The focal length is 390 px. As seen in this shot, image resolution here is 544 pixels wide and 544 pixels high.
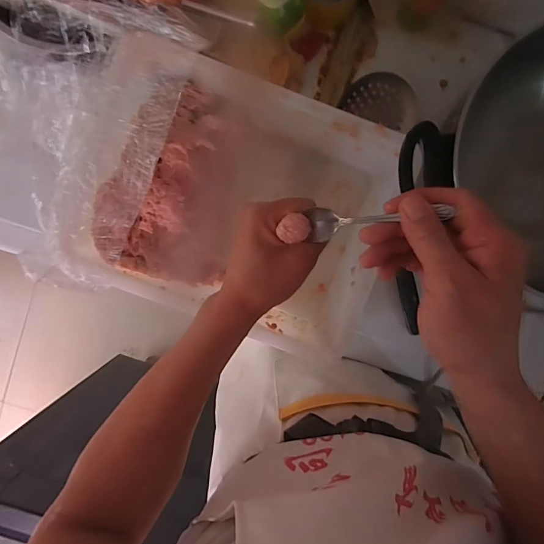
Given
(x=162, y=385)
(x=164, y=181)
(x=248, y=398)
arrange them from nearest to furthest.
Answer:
(x=162, y=385) → (x=164, y=181) → (x=248, y=398)

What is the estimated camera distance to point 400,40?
0.56m

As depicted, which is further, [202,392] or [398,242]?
[202,392]

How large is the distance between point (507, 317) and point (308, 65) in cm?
47.1

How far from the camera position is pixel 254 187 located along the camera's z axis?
550mm

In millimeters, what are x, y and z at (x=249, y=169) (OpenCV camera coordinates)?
(-31, -142, 538)

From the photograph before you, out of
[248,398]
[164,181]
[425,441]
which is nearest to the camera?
[425,441]

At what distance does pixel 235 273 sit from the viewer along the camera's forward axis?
0.34 m

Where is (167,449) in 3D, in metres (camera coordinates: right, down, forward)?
(-0.094, 0.160, 0.349)

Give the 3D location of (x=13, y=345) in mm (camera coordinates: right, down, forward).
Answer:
(-996, 282, 1493)

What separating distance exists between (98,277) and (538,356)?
0.67m

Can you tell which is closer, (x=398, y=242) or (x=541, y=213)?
(x=398, y=242)

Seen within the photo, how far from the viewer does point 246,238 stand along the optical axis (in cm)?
33.1

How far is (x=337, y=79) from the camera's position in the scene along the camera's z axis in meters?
0.56

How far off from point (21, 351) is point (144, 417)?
4.736 ft

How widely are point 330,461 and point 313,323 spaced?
0.23 metres

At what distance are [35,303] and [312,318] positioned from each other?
1.32 meters

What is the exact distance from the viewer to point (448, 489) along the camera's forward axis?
1.089ft

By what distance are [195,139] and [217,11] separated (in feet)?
0.49

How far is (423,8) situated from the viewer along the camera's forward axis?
1.693ft

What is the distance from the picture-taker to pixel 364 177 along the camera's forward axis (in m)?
0.56

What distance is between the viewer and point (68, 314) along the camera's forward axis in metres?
1.53

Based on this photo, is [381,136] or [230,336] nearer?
[230,336]
